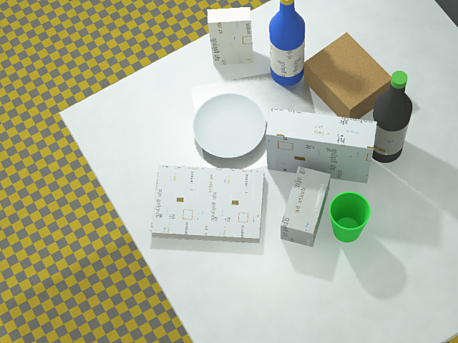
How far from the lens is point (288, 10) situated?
1875 millimetres

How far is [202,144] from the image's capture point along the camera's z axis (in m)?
2.029

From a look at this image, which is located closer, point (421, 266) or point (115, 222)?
point (421, 266)

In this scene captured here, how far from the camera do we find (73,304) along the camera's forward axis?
104.67 inches

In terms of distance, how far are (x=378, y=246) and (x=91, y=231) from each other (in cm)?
108.7

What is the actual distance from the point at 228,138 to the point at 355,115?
0.282 meters

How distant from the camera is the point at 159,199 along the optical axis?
6.488ft

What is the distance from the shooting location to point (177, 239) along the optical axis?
6.458 feet

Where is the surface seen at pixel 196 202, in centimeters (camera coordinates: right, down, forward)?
(-6.9, 6.6, 196.9)

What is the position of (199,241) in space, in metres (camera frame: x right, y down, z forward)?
(-0.063, 0.149, 1.963)

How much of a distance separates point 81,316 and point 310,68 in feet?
3.502

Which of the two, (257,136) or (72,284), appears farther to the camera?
(72,284)

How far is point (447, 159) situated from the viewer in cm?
200.9

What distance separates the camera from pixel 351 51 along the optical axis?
2.040 m

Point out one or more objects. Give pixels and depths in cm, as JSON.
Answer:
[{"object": "bowl", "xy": [229, 125], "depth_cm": 206.9}, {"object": "bottle", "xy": [391, 119], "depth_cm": 184.0}]

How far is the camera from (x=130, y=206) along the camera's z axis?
200.7cm

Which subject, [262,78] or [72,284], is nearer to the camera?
[262,78]

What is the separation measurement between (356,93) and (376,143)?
12.4 centimetres
